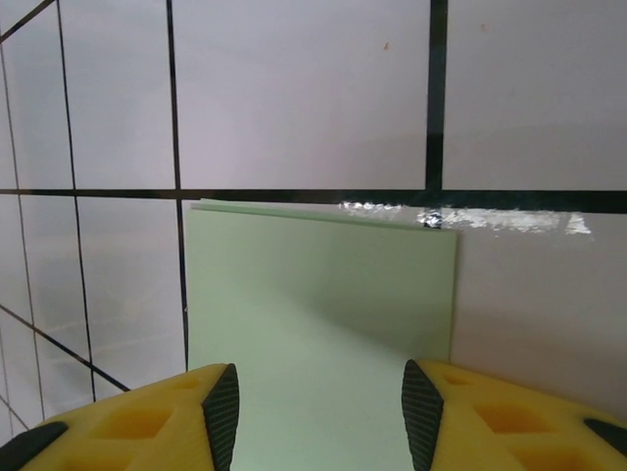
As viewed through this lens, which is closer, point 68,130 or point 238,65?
point 238,65

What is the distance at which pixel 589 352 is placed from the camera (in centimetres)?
7.1

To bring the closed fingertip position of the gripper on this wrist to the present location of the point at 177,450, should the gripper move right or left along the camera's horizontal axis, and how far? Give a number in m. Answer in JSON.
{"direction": "left", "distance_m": 0.023}

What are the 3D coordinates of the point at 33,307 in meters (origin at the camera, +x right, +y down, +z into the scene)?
(-0.203, 0.049, 0.279)

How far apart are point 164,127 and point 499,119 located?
12.0cm

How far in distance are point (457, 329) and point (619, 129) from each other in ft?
0.158

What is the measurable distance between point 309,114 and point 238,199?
0.038 meters

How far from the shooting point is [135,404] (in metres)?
0.070

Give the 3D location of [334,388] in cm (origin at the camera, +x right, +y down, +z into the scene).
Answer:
(0.6, 4.2, 10.9)

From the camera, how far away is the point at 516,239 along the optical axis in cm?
7.6

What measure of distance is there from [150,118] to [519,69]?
0.435 ft

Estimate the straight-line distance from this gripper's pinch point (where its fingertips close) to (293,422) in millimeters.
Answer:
38

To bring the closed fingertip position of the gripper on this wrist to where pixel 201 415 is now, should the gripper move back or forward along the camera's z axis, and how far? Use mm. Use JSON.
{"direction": "back", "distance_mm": 24}

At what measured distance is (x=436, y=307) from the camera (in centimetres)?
8.8

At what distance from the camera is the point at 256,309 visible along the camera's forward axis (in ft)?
0.415

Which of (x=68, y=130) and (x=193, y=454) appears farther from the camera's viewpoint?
(x=68, y=130)

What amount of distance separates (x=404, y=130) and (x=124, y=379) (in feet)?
0.609

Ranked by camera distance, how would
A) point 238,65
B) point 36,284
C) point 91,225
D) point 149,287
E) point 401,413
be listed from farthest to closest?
point 36,284, point 91,225, point 149,287, point 238,65, point 401,413

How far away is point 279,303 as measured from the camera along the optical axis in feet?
0.391

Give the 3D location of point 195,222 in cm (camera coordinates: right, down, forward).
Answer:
(-4.3, -0.6, 14.2)

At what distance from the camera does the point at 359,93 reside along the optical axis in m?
0.094

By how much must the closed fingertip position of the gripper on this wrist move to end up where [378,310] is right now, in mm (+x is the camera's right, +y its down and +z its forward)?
(14, -17, 4)

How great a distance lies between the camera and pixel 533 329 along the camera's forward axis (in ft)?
0.249

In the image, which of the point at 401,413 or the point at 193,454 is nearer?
the point at 193,454

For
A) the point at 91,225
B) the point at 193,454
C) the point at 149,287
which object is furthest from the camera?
the point at 91,225

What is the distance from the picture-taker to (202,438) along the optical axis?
70 millimetres

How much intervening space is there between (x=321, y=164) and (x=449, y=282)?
0.044 m
